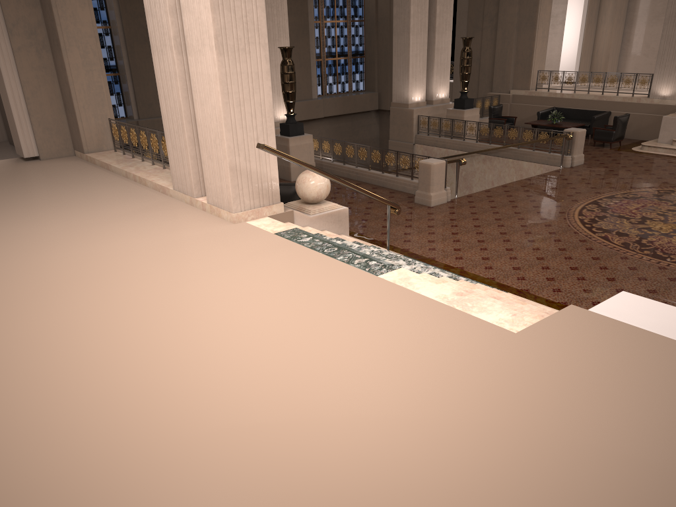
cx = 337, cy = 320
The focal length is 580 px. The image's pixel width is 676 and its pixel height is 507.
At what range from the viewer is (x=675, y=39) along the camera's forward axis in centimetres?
1528

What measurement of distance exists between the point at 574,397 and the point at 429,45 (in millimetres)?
15883

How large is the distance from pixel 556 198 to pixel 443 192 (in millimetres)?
2240

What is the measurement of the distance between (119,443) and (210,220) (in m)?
4.48

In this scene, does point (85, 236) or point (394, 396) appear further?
point (85, 236)

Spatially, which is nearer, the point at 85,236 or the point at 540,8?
the point at 85,236

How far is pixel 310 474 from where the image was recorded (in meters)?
3.10

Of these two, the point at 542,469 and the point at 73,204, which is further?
the point at 73,204

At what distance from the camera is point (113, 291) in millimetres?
5415

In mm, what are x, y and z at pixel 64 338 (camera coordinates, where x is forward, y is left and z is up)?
(4589, 2159, -148)

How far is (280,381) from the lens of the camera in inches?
155

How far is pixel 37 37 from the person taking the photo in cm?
1072

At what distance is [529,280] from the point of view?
25.5ft

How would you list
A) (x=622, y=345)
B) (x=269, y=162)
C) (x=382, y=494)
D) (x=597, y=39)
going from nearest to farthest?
(x=382, y=494)
(x=622, y=345)
(x=269, y=162)
(x=597, y=39)

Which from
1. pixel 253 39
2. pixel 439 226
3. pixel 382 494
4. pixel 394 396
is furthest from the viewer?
pixel 439 226

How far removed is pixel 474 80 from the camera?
20.7 m

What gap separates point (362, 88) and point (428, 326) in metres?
22.5

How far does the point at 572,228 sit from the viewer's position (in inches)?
380

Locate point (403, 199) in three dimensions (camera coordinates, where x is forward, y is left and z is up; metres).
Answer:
(11.68, -1.31, 2.43)

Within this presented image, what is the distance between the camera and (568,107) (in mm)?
17982

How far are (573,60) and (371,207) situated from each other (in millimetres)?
15052

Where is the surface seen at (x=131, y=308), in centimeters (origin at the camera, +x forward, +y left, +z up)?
(506, 180, 10)

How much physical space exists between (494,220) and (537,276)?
8.39 ft
